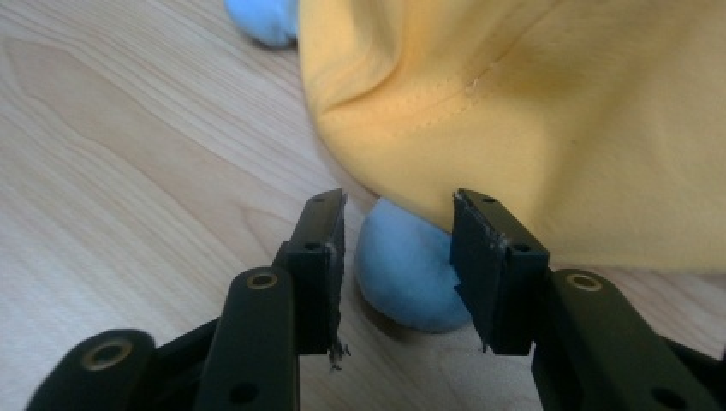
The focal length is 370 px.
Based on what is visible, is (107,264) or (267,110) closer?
(107,264)

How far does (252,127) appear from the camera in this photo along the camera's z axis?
0.141m

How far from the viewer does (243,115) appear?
143 mm

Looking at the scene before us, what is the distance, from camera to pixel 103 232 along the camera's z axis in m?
0.118

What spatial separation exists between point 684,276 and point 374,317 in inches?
4.27

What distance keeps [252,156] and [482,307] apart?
9.5 cm

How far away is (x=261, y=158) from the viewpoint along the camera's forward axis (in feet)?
0.443

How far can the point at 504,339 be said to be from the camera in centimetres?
7.3

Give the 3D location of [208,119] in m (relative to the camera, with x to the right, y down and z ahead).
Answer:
(-0.059, -0.033, 0.141)

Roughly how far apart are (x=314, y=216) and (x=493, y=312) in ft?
0.142

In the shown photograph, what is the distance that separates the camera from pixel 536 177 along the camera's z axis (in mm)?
122

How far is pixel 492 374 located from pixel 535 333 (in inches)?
1.80

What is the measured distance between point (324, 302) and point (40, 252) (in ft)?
0.332

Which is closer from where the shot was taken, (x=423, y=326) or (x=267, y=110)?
(x=423, y=326)

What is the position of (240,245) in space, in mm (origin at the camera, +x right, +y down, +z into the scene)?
(-39, 13, 120)

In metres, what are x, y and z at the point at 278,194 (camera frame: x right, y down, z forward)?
(-0.029, -0.004, 0.129)

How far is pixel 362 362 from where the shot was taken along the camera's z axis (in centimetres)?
10.8

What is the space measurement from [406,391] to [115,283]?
0.092 metres

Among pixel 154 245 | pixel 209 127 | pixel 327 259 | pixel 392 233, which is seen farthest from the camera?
pixel 209 127

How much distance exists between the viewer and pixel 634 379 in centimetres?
4.6

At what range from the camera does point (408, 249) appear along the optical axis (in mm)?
95

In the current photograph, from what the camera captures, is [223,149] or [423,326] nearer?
[423,326]

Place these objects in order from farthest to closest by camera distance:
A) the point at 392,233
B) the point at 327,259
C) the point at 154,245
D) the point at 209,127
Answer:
the point at 209,127
the point at 154,245
the point at 392,233
the point at 327,259
